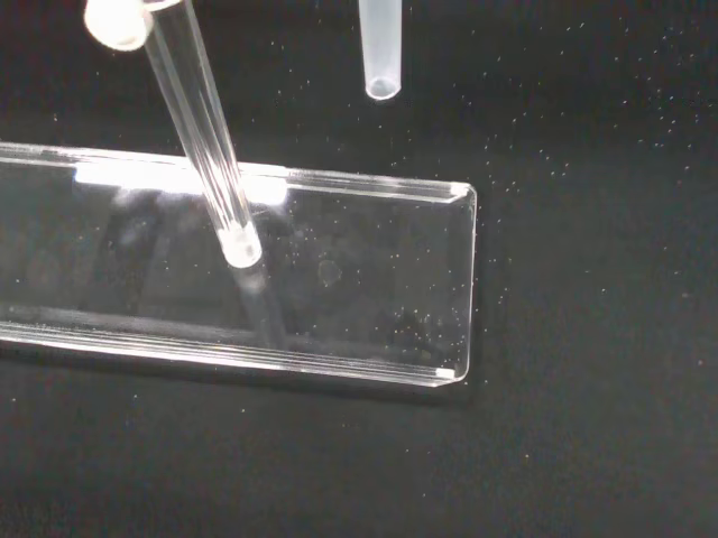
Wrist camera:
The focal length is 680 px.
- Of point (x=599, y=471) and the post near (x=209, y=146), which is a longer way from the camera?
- point (x=599, y=471)
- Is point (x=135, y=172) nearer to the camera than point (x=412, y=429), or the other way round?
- point (x=412, y=429)
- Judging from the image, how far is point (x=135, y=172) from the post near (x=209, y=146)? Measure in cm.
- 11.9 centimeters
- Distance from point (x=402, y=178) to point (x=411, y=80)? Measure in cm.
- 6.6 centimeters
